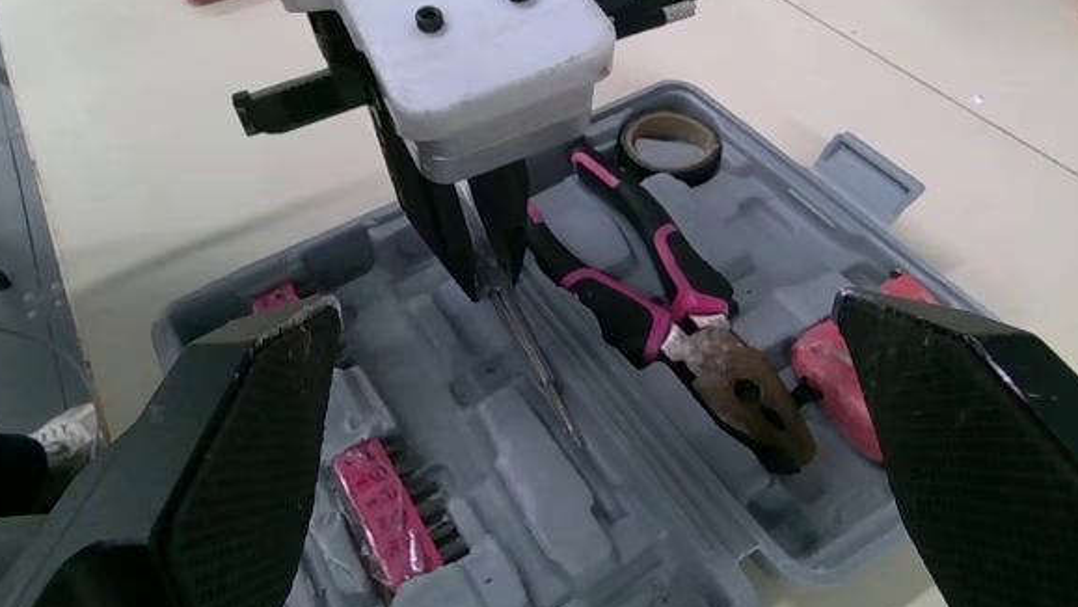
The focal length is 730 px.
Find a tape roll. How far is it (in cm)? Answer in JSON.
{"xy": [661, 142], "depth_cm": 32.0}
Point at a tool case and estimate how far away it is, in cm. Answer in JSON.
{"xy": [600, 589], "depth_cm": 20.4}
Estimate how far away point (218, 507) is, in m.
0.064
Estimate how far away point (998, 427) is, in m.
0.069
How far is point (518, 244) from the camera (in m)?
0.245
